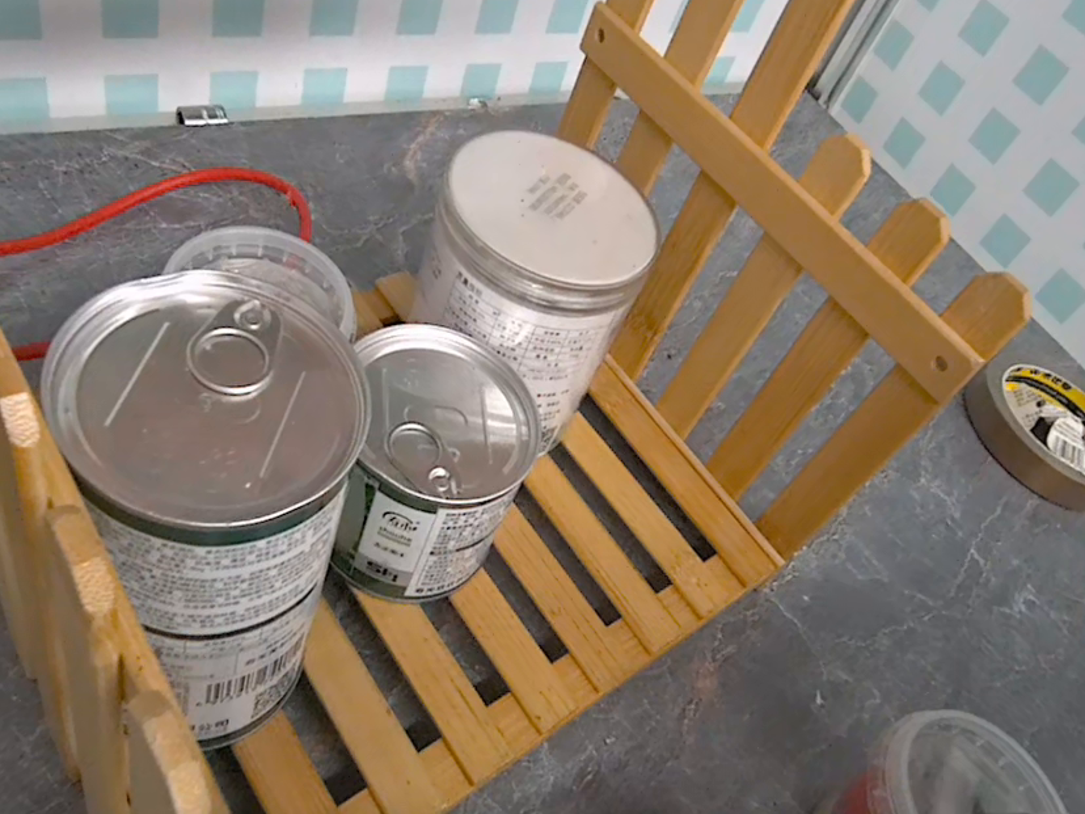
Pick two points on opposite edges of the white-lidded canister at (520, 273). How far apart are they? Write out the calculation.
Real size ≈ 7.7 cm
Edges: (432, 227), (619, 325)
Apparent size = √((619 − 432)² + (325 − 227)²) = 211 px
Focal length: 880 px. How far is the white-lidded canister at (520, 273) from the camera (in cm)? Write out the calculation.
Distance = focal length × real size ÷ apparent size = 880 × 7.7 ÷ 211 = 32.1 cm
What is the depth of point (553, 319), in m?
0.318
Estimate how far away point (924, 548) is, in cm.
45.4
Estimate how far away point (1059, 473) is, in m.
0.498
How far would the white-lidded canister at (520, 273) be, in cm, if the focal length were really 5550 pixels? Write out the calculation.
Distance = focal length × real size ÷ apparent size = 5550 × 7.7 ÷ 211 = 202.5 cm
